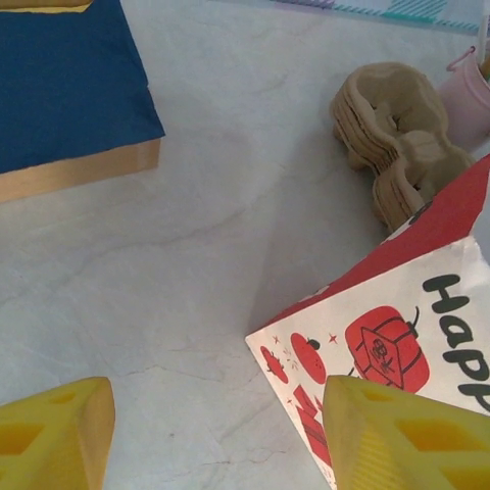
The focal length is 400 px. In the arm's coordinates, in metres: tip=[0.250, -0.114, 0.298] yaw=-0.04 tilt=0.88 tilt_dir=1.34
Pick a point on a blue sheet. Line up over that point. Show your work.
Blue sheet: at (35, 89)
Where the gripper would land: (145, 414)
Error right in the picture ≈ -0.128 m
Error up in the picture ≈ 0.296 m
Picture right, in the arm's axes = (cos(yaw), sin(yaw)) = (cos(-0.04), sin(-0.04)) = (0.999, -0.040)
Picture up, in the arm's axes = (-sin(yaw), cos(yaw)) = (0.040, 0.999)
Move = error right × picture right + error up × picture up = -0.128 × (0.999, -0.040) + 0.296 × (0.040, 0.999) = (-0.116, 0.301) m
Goal = tip + move = (0.250, -0.114) + (-0.116, 0.301) = (0.134, 0.187) m
Distance to move = √((-0.116)² + 0.301²) = 0.323 m
Lined up to begin with (within 0.02 m)? 0.323 ≥ 0.02, so no
